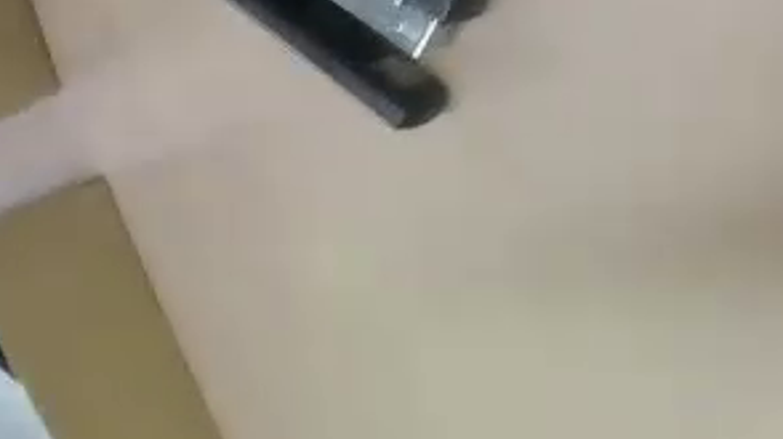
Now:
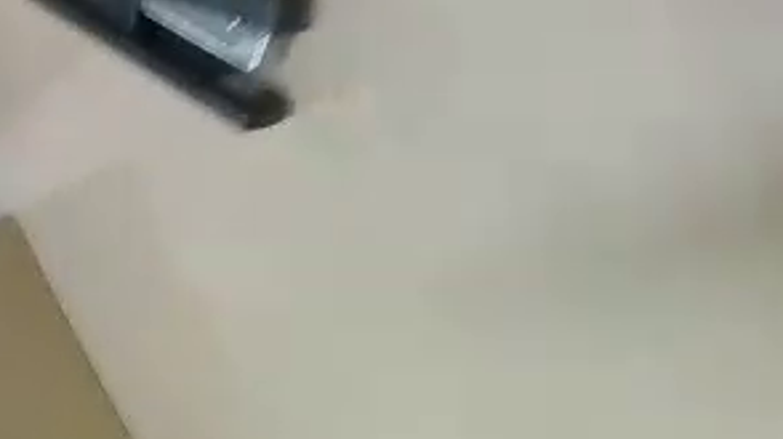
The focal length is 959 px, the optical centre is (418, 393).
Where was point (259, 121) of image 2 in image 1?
[414, 117]
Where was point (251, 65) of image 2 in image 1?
[415, 52]
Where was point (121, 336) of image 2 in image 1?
[217, 321]
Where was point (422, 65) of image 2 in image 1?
[613, 73]
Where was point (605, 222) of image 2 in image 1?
out of view
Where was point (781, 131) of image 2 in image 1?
out of view
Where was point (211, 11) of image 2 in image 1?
out of view
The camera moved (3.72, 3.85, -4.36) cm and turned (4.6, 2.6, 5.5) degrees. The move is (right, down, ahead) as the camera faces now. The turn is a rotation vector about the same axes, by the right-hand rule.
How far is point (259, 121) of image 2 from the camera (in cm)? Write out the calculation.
Same point in image 1: (414, 117)
Lens distortion: too large to triangulate
Depth by eye: about 34.5 cm
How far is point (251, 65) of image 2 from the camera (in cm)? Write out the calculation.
Same point in image 1: (415, 52)
Lens distortion: too large to triangulate
Depth by eye: about 33.9 cm
